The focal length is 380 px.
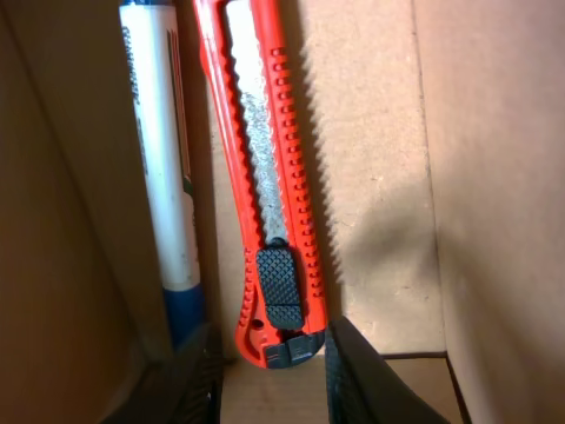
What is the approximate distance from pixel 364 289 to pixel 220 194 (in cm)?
6.2

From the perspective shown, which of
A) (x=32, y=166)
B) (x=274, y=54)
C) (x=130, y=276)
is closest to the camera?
(x=274, y=54)

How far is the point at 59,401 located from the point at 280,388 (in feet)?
0.265

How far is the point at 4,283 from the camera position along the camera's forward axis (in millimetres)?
118

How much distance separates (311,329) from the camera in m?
0.137

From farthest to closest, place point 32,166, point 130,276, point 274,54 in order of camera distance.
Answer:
point 130,276 > point 32,166 > point 274,54

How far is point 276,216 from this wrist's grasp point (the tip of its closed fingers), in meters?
0.047

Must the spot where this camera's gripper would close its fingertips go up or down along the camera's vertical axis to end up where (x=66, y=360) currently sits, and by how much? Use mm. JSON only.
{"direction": "down", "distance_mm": 20}

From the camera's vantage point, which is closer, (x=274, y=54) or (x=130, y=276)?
(x=274, y=54)

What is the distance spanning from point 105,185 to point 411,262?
11.4cm

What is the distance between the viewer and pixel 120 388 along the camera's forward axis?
0.528 ft

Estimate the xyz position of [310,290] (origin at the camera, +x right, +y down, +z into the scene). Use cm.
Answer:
(1.0, 2.7, 13.3)

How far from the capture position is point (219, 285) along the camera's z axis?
5.87 inches

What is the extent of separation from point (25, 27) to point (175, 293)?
10.4 cm

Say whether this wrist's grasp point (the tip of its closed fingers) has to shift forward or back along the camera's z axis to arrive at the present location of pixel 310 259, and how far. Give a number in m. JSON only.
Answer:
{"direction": "forward", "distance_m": 0.035}

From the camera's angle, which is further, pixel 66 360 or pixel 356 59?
pixel 66 360

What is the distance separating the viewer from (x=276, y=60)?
4.29 inches

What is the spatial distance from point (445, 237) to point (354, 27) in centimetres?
6.7

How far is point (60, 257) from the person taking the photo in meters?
0.139

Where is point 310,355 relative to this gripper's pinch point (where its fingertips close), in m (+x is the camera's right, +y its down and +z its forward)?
(0.012, 0.018, 0.045)

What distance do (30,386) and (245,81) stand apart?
0.394 feet

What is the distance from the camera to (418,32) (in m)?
0.104

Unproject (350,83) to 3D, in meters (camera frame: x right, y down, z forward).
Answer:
(0.020, -0.038, 0.114)

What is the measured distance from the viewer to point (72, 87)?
0.129 meters

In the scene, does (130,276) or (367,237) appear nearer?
(367,237)

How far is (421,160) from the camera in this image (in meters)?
0.119

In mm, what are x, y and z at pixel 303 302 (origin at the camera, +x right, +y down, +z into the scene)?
(7, 32, 135)
